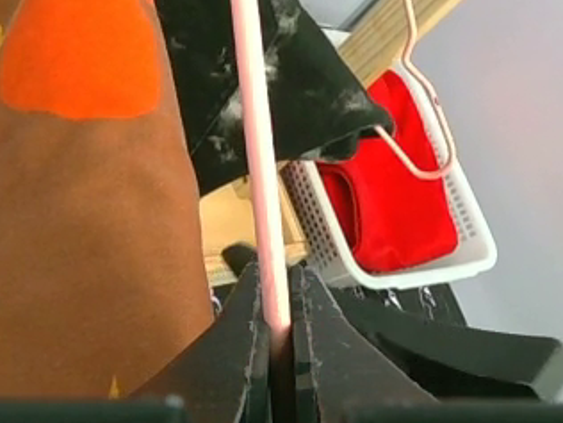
Of the two, the point at (179, 66) and the point at (246, 357), the farther is the point at (179, 66).
The real-world distance between the point at (526, 138) and the point at (246, 357) is approximately 0.874 m.
Going straight from the point at (218, 127) to the point at (179, 66) covers 0.049 m.
The distance from the camera to the point at (218, 127) is 0.474 m.
From the viewpoint of this photo, the point at (481, 47) is 0.941 m away.
The image puts the point at (521, 136) at a depth of 0.903 m.
The z-distance from the camera to the point at (398, 354) is 0.227 m.
The camera depth at the point at (526, 138) is 0.897 m.
